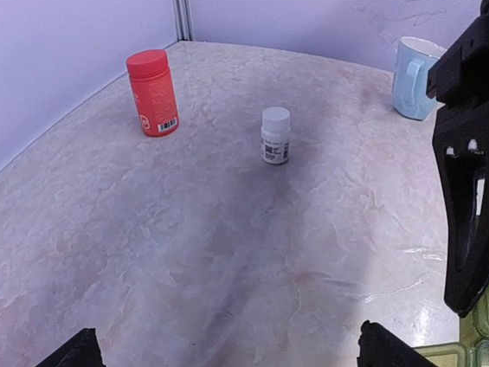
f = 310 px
In a horizontally flipped copy of this image, which side of the small white bottle at 275,119 would the red bottle at 149,65 be on, right or left?
right
If the small white bottle at 275,119 and the red bottle at 149,65 traded places, would the red bottle at 149,65 end up to the right or left of the small white bottle at 275,119?
right
